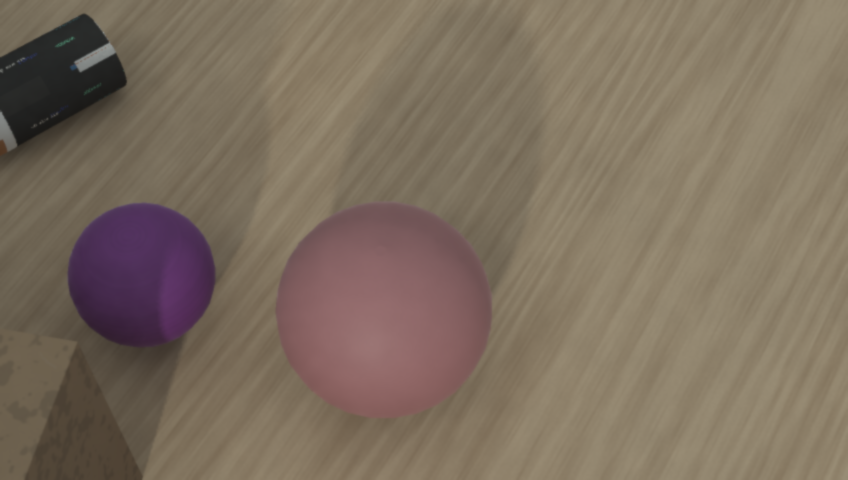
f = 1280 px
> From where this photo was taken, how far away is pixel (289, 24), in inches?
roughly 16.9 in
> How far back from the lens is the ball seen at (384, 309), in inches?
roughly 12.1 in
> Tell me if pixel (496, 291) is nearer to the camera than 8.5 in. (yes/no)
no
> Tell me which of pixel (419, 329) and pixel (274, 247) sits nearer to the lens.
pixel (419, 329)
